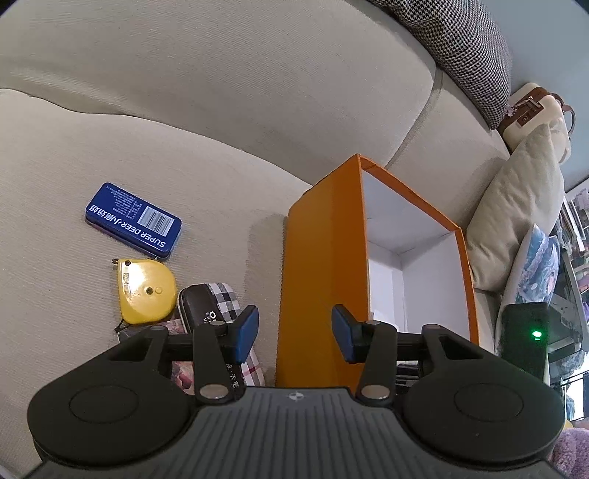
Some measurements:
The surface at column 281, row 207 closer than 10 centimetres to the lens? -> No
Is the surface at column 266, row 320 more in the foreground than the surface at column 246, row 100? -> Yes
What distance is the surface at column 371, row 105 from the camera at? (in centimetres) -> 35.6 centimetres
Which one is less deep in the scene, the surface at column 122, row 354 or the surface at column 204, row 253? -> The surface at column 122, row 354
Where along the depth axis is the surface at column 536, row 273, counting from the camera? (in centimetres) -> 46.1 centimetres
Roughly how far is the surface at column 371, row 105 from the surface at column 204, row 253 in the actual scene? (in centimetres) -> 30.3 centimetres
